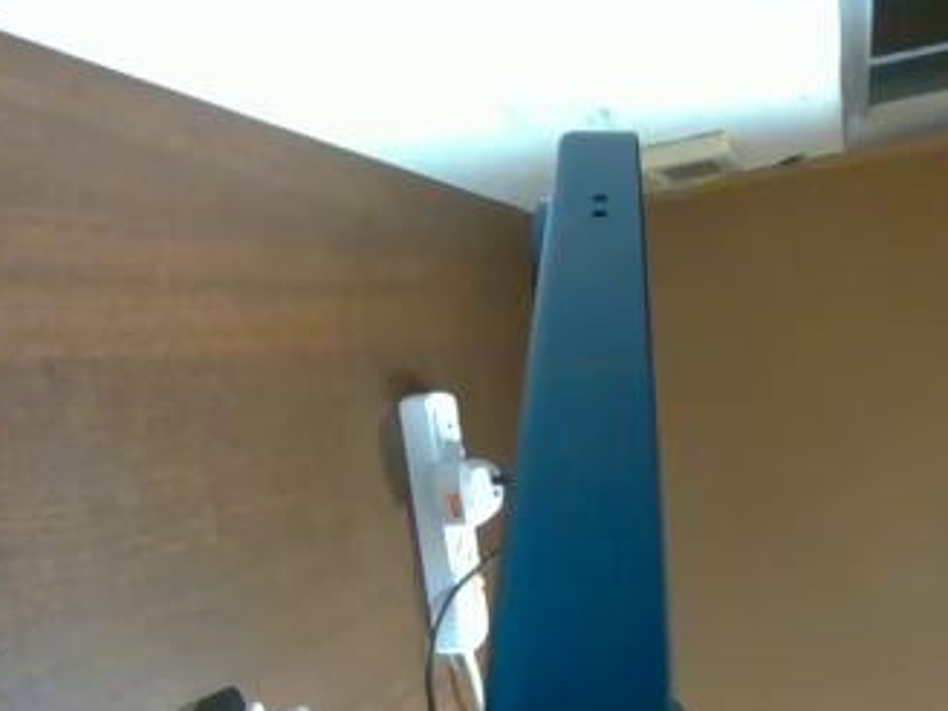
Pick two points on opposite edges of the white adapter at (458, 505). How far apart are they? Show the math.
True size ~ 20.8 cm
Edge pixels: (443, 394), (478, 649)
Size in pixels = sqrt((478 - 443)**2 + (649 - 394)**2) = 257 px
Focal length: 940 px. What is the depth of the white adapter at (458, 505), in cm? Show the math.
Distance = focal length * true size / size in pixels = 940 * 20.8 / 257 = 76.1 cm
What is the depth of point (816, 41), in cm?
61.3
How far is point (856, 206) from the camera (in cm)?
103.5
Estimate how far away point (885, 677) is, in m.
1.043
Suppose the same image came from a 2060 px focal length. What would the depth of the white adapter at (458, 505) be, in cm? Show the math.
Distance = focal length * true size / size in pixels = 2060 * 20.8 / 257 = 166.7 cm
